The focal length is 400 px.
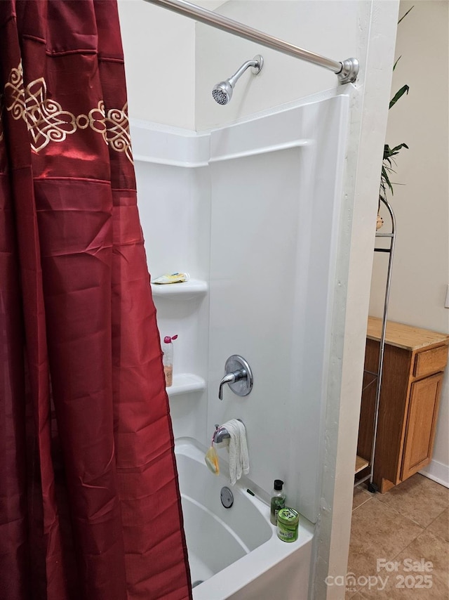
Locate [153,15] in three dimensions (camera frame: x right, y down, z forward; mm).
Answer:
(-263, -1049, 1480)

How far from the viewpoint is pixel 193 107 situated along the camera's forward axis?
5.33 ft

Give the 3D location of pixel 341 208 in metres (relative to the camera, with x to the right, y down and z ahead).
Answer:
(0.32, -0.25, 1.10)

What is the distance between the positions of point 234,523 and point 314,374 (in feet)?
2.32

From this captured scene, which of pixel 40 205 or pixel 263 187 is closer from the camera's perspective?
pixel 40 205

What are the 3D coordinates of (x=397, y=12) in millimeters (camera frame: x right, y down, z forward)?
(461, -763, 1069)

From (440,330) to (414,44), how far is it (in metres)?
1.70

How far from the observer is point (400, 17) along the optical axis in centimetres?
242

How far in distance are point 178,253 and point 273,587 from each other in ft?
3.91

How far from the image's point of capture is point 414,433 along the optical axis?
228cm

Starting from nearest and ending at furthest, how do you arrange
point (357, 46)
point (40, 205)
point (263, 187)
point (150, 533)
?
1. point (40, 205)
2. point (150, 533)
3. point (357, 46)
4. point (263, 187)

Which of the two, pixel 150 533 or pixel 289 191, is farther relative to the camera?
pixel 289 191

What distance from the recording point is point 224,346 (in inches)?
60.9

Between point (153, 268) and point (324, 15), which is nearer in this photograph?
point (324, 15)

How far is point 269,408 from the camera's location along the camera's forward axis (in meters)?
1.36

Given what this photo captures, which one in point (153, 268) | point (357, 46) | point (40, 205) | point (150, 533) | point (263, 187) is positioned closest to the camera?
point (40, 205)

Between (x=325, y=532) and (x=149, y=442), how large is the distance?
799 millimetres

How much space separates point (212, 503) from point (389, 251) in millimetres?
1478

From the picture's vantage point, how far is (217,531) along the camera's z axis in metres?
1.54

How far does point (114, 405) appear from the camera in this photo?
2.37ft

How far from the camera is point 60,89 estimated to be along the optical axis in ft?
2.13

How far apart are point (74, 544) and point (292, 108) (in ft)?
3.95

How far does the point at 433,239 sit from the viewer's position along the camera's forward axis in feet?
7.85
